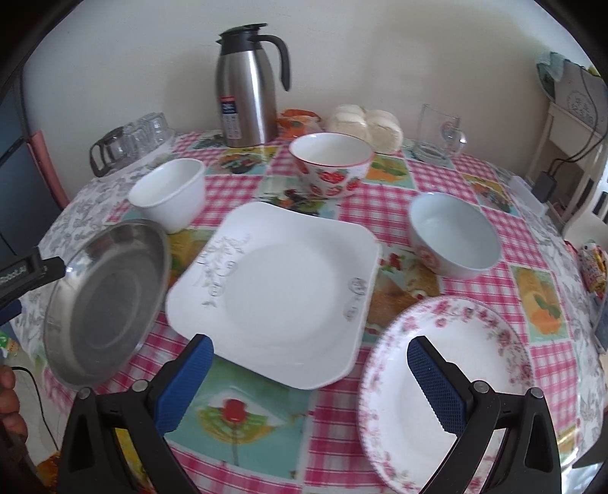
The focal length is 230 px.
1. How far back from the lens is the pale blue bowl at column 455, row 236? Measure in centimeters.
About 23.0 centimeters from the camera.
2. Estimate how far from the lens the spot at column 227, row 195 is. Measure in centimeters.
The depth is 32.2 centimeters.
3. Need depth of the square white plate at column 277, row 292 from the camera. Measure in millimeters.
The depth is 214 millimeters.
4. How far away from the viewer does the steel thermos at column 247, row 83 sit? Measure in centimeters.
I'd say 32.8 centimeters.
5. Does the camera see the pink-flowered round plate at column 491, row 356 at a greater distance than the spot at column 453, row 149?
no
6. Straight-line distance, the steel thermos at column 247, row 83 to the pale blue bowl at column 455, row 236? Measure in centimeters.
I get 43.3 centimeters.
